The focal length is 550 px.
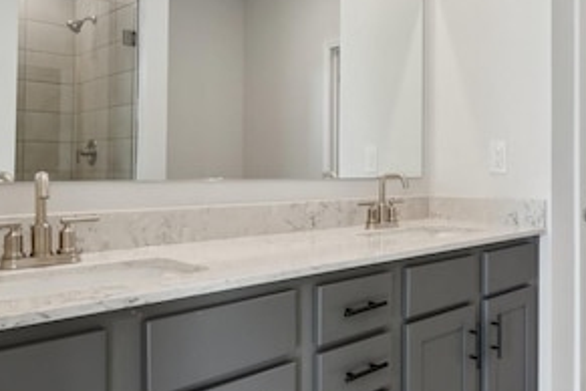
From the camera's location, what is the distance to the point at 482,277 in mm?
1705

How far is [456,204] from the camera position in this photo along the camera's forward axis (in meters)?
2.26

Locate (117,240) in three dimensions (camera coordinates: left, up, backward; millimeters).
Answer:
(449, -119, -1606)

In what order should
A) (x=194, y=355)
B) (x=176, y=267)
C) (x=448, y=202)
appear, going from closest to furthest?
(x=194, y=355) < (x=176, y=267) < (x=448, y=202)

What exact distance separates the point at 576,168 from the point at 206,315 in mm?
1590

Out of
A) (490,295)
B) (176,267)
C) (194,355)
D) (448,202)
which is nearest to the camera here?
(194,355)

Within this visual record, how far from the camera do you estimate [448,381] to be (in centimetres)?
162

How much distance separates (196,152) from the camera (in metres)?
1.79

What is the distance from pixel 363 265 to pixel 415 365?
383mm

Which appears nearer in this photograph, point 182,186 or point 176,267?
point 176,267

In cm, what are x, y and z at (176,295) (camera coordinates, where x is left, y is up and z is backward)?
(20, -18, -108)

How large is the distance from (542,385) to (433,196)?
0.89m

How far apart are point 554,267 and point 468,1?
1160mm

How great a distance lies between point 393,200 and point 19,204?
1.30 m

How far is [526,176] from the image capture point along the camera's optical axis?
1973mm

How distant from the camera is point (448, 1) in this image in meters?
2.28

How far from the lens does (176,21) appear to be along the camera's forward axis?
1.74 meters

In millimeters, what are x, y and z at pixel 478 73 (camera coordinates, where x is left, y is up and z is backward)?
(-779, 510, -2153)

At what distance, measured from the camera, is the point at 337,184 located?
2149mm

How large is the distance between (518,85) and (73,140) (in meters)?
1.52

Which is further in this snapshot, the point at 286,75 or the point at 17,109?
the point at 286,75

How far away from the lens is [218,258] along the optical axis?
56.9 inches
